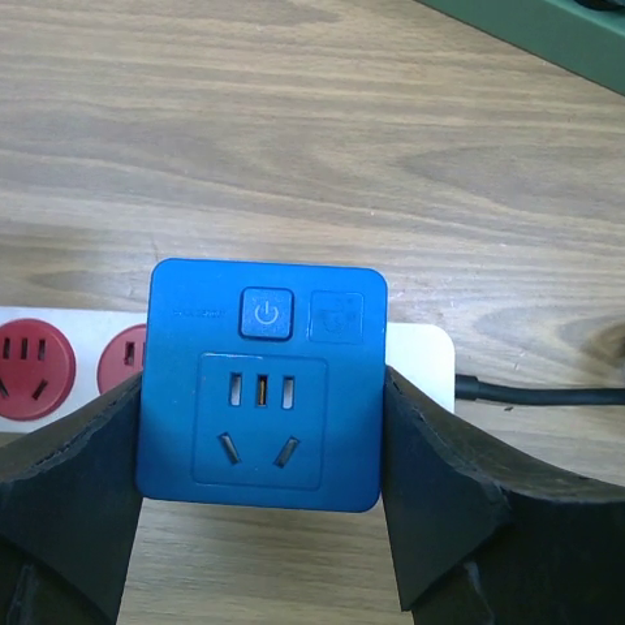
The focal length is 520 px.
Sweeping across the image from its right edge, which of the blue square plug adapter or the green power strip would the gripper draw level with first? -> the green power strip
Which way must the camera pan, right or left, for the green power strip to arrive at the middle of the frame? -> right
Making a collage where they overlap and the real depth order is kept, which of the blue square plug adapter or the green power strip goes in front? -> the blue square plug adapter
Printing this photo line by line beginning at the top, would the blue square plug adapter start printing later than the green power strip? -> yes
